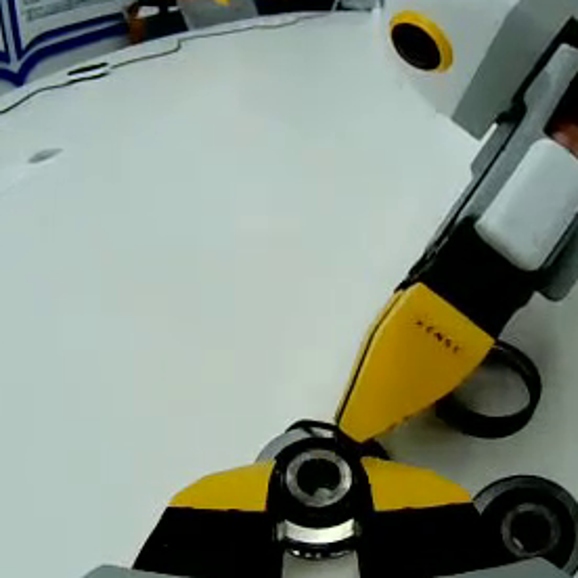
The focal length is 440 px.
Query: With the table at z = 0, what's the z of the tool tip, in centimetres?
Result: 2.7
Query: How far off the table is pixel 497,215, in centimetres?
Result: 8.8
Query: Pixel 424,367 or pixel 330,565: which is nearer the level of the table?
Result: pixel 330,565
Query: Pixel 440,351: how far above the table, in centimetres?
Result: 5.5
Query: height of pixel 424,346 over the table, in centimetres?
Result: 5.6
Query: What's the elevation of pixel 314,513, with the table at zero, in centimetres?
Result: 1.8
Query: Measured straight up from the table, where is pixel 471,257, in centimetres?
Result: 7.5
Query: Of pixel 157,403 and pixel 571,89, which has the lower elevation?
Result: pixel 157,403
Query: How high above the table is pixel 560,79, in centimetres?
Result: 11.9
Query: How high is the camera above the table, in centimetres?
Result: 14.3
